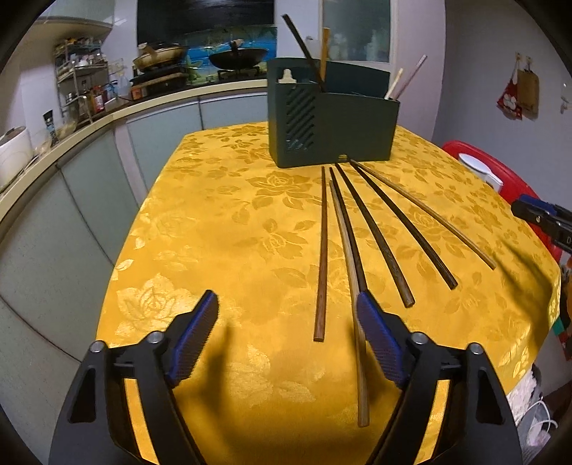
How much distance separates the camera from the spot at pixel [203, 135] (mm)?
Approximately 465 mm.
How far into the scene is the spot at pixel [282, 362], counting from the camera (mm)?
Approximately 123 mm.
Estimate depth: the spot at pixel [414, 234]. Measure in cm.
Approximately 20.5 cm.
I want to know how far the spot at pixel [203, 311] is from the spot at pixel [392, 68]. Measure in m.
Approximately 0.981 m.
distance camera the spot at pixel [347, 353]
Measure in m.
Approximately 0.125 m.
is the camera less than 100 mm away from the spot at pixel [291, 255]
No.
